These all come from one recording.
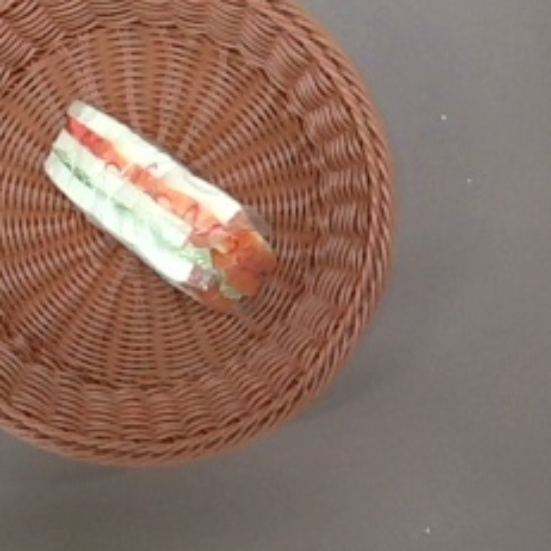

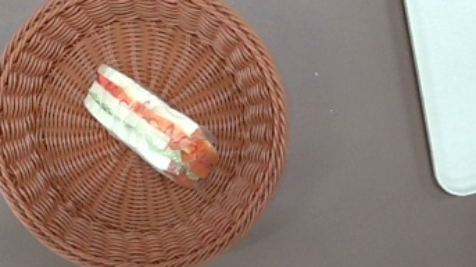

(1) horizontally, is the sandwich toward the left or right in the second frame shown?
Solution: Left.
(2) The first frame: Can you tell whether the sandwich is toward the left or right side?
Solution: Left.
